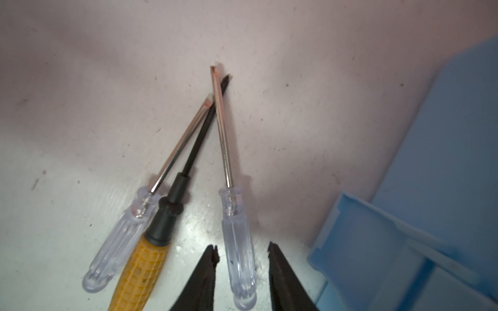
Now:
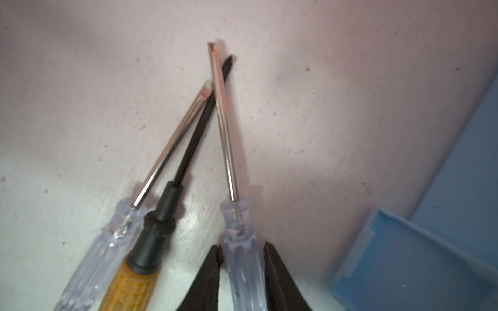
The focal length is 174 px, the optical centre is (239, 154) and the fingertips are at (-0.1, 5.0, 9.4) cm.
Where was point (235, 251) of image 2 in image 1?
[230, 226]
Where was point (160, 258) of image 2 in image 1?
[171, 234]
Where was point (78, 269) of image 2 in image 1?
[105, 243]
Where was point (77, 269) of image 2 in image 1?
[104, 243]
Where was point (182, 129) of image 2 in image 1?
[189, 132]
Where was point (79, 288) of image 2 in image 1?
[105, 259]
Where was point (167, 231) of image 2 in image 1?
[177, 212]
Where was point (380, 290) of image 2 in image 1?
[343, 255]
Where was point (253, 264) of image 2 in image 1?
[243, 237]
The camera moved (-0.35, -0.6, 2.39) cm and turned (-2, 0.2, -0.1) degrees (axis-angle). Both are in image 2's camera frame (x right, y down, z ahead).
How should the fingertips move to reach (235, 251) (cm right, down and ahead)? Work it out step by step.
In image 1: (230, 226)
Lens distortion: small
Corrected for the turn = (230, 226) rotated by (2, -0.2, 0.1) degrees = (229, 219)
Disparity in y = 219 - 251 = -32 px
Pixels from centre = 219 - 154 = 65 px
Depth = (focal length * move down - pixels from centre * move ahead) / disparity = (174 * (-0.6) - 65 * 2.39) / (-32) = (-104.4 - 155.35) / (-32) = -259.75 / (-32) = 8.1 cm
Right of the camera: about -0.2 cm
Down from the camera: about 4.2 cm
From the fingertips = (right, down, depth) - fingertips = (-0.2, 4.2, 8.1) - (-0.1, 5.0, 9.4) = (-0.1, -0.8, -1.3) cm
Between the fingers? maybe
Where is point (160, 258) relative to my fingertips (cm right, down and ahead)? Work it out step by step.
In image 1: (171, 234)
Lens distortion: small
Corrected for the turn = (171, 234) rotated by (2, -0.2, 0.1) degrees = (171, 227)
Disparity in y = 227 - 258 = -31 px
Pixels from centre = 227 - 154 = 73 px
Depth = (focal length * move down - pixels from centre * move ahead) / disparity = (174 * (-0.6) - 73 * 2.39) / (-31) = (-104.4 - 174.47) / (-31) = -278.87 / (-31) = 9.0 cm
Right of the camera: about -4.0 cm
Down from the camera: about 5.0 cm
From the fingertips = (right, down, depth) - fingertips = (-4.0, 5.0, 9.0) - (-0.1, 5.0, 9.4) = (-3.9, 0.0, -0.4) cm
Between the fingers? maybe
